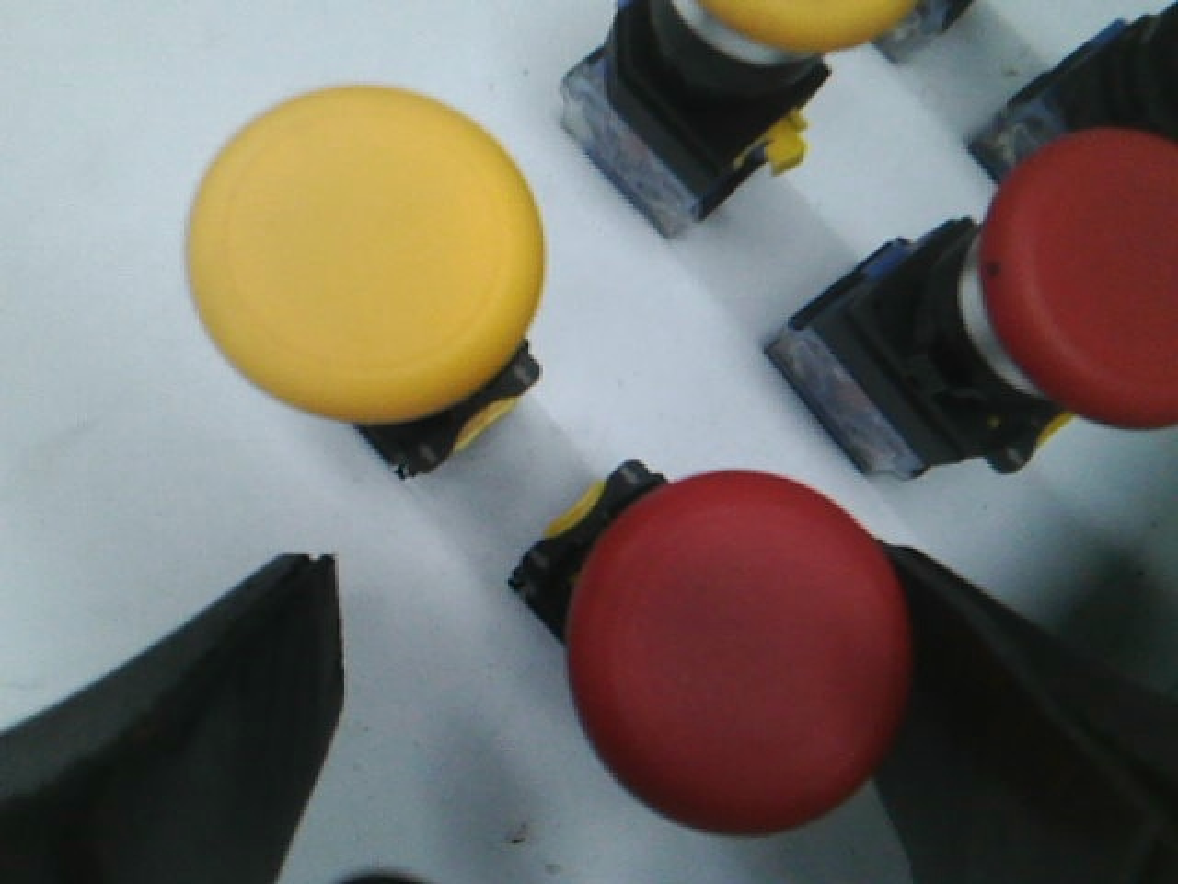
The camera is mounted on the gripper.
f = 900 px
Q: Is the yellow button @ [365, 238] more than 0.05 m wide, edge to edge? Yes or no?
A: No
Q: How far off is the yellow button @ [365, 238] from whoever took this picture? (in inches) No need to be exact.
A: 4 in
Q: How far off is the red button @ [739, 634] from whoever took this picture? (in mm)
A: 96 mm
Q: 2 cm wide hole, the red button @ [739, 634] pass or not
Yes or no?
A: No
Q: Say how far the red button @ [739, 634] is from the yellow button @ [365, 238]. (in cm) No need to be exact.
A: 6 cm
